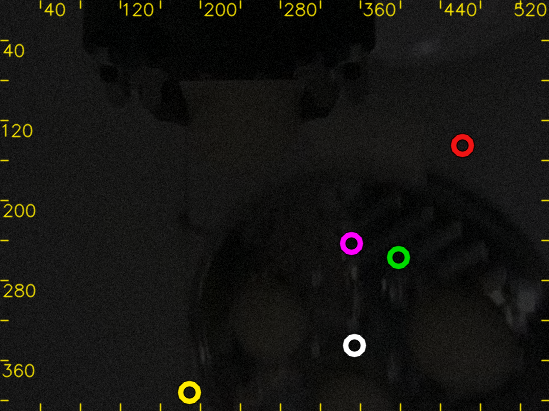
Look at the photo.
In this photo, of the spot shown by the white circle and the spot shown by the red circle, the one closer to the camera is the spot shown by the white circle.
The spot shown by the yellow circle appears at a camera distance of 0.649 meters.
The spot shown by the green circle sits 0.319 meters from the camera.
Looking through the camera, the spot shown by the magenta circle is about 0.334 meters away.
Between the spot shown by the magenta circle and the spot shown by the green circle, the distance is 0.042 meters.
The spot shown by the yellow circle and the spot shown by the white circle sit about 0.428 meters from each other.
